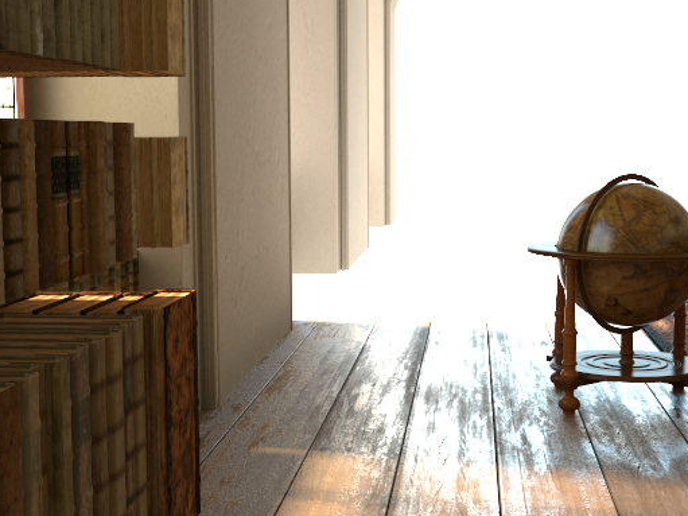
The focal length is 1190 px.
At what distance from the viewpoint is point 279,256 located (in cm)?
992

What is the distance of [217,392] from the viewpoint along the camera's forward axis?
24.7ft

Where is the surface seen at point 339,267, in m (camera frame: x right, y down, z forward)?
(-0.05, 0.12, 15.13)

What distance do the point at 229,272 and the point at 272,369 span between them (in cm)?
111

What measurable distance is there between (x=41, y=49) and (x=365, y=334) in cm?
810

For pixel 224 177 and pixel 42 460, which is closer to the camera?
pixel 42 460

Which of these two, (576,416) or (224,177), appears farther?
(224,177)

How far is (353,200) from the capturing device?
1603 centimetres

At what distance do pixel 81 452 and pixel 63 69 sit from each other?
35.6 inches

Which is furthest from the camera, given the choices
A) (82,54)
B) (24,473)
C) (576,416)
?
(576,416)

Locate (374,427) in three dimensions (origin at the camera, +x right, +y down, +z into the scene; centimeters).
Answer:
(18, 99, 694)

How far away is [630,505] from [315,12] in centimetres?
1015

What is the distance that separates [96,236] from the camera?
2.33m

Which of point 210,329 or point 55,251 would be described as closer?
point 55,251

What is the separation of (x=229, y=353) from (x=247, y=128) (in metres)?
1.66

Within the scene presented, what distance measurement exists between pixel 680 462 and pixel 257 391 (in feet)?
9.65

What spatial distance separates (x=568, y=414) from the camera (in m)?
7.25

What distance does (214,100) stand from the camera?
735cm

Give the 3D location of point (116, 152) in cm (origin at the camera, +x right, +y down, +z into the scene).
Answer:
(-48, -22, 253)

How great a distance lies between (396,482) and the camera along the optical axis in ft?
19.1

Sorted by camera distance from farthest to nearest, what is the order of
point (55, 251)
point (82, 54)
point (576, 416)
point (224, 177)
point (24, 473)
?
point (224, 177)
point (576, 416)
point (82, 54)
point (55, 251)
point (24, 473)

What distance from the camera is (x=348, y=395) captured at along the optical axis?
782cm

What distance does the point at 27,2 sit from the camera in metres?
2.16
